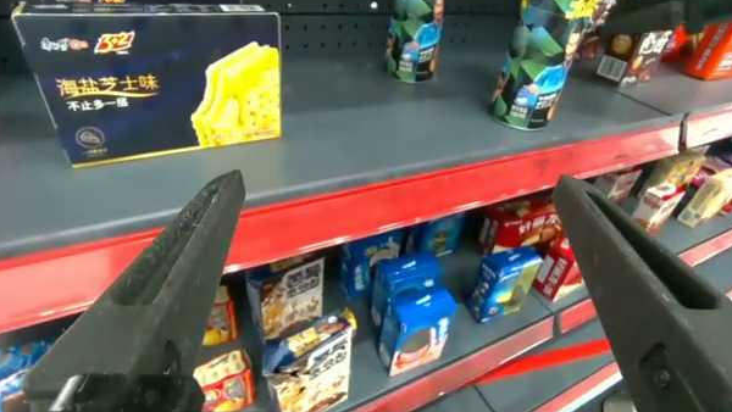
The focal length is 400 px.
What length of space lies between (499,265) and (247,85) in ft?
1.713

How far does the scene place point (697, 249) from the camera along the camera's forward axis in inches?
37.48

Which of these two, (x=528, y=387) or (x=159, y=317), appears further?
(x=528, y=387)

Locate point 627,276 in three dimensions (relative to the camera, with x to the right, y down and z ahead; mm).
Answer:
(60, 16, 90)

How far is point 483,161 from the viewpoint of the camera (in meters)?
0.341

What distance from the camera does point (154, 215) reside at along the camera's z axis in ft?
0.786

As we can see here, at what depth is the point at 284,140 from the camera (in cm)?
32.9

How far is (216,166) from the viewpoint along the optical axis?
28.8cm

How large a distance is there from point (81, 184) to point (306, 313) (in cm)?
42.9

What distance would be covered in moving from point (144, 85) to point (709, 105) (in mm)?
667

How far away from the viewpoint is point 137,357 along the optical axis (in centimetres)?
6.8

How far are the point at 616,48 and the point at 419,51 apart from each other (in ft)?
1.090

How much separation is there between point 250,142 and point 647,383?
0.301 metres

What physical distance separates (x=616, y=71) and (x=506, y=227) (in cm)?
32.6

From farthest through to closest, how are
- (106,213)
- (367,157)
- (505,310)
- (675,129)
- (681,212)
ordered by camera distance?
(681,212)
(505,310)
(675,129)
(367,157)
(106,213)

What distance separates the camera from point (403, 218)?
317 mm

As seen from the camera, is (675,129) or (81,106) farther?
(675,129)

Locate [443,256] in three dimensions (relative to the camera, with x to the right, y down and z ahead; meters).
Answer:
(0.158, 0.105, 0.821)

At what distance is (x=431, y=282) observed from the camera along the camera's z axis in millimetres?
627

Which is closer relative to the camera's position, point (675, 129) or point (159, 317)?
point (159, 317)

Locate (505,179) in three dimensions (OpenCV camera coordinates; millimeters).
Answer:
(126, -24, 360)

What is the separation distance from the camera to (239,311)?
65.2cm

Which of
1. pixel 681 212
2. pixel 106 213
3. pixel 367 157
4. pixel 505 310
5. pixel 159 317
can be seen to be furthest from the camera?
pixel 681 212
